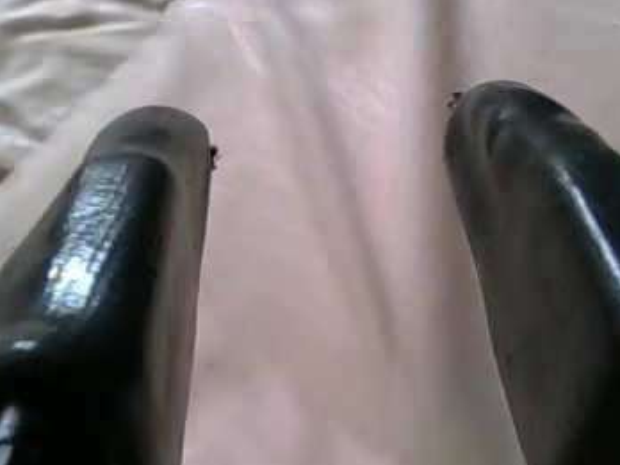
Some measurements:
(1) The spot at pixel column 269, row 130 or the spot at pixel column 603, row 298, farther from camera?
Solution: The spot at pixel column 269, row 130.
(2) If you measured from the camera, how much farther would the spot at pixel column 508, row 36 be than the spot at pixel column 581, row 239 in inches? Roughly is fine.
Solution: Roughly 9 inches.
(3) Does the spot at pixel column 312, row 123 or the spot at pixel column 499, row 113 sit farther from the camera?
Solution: The spot at pixel column 312, row 123.
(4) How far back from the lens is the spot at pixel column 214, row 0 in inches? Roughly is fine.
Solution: Roughly 14 inches.
